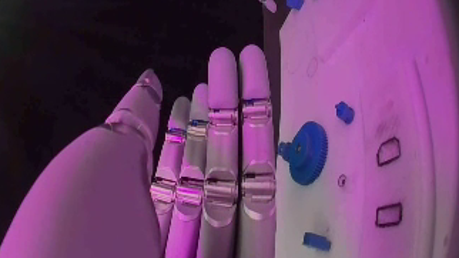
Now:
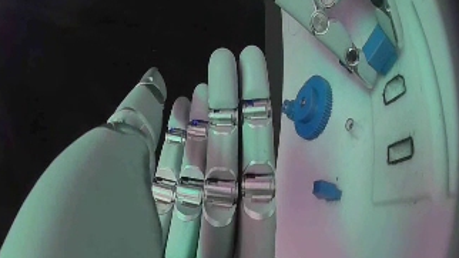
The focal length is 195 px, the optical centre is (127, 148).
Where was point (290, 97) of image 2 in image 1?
[286, 139]
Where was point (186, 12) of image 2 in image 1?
[186, 39]
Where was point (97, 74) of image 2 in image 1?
[96, 99]
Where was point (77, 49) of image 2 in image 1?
[77, 71]
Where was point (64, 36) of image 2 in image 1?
[65, 57]
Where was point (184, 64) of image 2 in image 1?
[183, 93]
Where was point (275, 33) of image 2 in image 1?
[274, 69]
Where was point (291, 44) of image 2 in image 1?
[290, 83]
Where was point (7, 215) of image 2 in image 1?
[3, 233]
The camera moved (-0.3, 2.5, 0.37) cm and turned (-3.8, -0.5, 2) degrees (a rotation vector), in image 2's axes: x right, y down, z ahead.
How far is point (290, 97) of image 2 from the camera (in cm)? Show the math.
Match in image 1: (286, 139)
Lens distortion: too large to triangulate
Estimated depth ~ 22.2 cm
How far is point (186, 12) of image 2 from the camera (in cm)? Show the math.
Match in image 1: (186, 39)
Lens distortion: too large to triangulate
Estimated depth ~ 58.0 cm
